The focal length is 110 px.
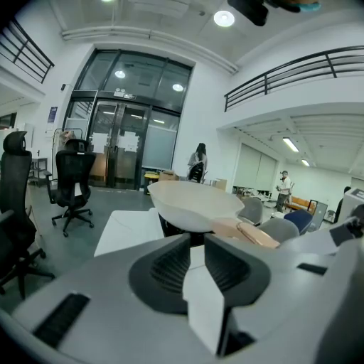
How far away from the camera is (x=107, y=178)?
2792 mm

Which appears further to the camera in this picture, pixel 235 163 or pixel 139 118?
pixel 235 163

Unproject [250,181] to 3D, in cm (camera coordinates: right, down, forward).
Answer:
(292.7, -1.1, 402.7)

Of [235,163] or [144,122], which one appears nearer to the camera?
[144,122]

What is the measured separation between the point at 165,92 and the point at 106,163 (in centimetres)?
266.2

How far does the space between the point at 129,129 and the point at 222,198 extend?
10.331 ft

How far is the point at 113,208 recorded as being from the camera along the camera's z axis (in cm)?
190.9

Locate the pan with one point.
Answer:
(192, 205)

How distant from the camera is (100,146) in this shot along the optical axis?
8.297ft

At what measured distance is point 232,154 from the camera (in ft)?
10.925

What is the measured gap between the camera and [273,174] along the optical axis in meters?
4.390

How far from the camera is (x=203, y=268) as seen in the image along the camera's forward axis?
0.845 ft

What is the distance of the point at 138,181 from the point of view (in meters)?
3.036

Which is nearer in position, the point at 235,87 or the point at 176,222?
the point at 176,222

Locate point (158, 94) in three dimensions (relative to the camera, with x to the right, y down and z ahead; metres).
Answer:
(-0.748, -2.540, 2.640)

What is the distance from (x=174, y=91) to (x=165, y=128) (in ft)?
4.108

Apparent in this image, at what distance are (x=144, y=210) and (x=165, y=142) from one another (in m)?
2.005

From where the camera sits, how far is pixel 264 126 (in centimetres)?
227.3
